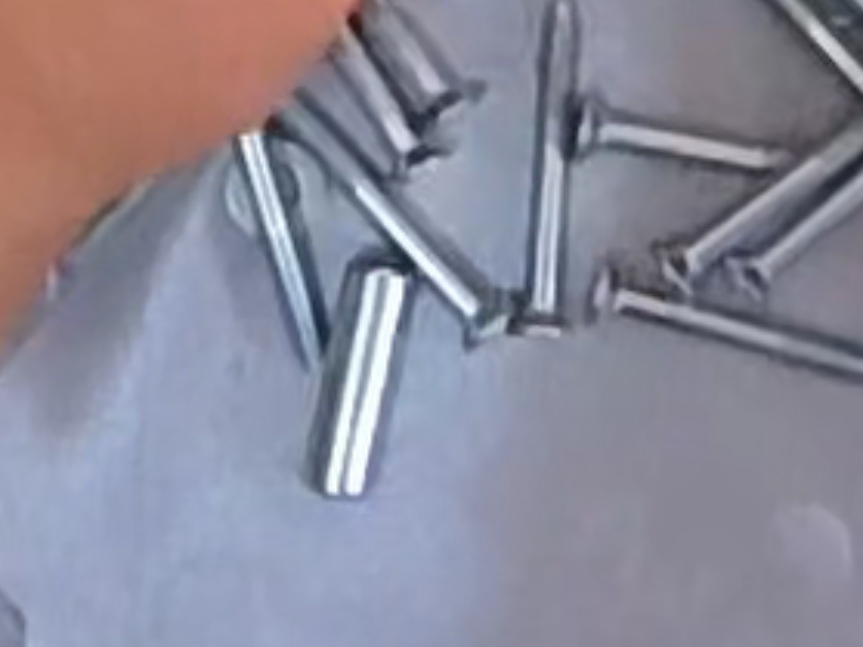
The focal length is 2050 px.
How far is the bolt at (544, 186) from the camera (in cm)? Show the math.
Edges: (565, 0), (539, 334)
Physical size ≈ 5.6 cm
Apparent size = √((565 - 539)² + (334 - 0)²) = 335 px
Depth = focal length × physical size / apparent size = 2050 × 5.6 / 335 = 34.3 cm
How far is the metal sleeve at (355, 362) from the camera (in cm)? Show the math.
Edges: (383, 252), (331, 501)
Physical size ≈ 4.2 cm
Apparent size = √((383 - 331)² + (501 - 252)²) = 254 px
Depth = focal length × physical size / apparent size = 2050 × 4.2 / 254 = 33.9 cm
